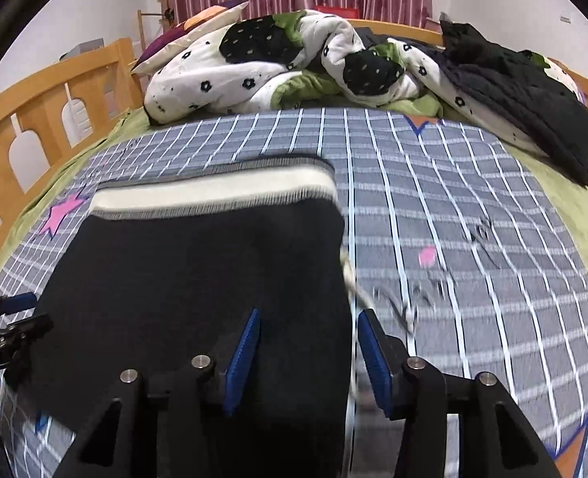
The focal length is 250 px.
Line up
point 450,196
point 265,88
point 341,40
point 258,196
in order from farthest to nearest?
1. point 265,88
2. point 341,40
3. point 450,196
4. point 258,196

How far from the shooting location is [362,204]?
258mm

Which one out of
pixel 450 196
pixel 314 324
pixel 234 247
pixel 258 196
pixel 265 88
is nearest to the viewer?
pixel 314 324

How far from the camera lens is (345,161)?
323mm

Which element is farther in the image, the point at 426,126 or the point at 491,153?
the point at 426,126

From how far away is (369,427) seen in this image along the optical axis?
0.376 ft

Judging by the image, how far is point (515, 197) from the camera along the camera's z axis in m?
0.259

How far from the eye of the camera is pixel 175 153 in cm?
41.4

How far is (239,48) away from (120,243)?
467 millimetres

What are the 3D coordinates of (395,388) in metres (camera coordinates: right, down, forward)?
(0.030, 0.045, 0.062)

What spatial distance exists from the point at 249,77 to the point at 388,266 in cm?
46.1

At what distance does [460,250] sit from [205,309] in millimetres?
225

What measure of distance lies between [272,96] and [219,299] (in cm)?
44.4

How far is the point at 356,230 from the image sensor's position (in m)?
0.234

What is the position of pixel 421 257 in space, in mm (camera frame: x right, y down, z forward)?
(114, 16, 205)

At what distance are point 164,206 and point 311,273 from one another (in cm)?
15.3

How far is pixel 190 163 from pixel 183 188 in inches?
7.62

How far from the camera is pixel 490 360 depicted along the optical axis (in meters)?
0.127

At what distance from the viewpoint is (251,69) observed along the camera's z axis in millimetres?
430

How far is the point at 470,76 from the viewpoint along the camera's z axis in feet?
1.292

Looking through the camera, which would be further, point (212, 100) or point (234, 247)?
point (212, 100)

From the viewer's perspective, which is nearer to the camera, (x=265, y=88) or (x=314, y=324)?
(x=314, y=324)

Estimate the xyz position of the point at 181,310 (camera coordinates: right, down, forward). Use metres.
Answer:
(-0.067, 0.041, 0.134)
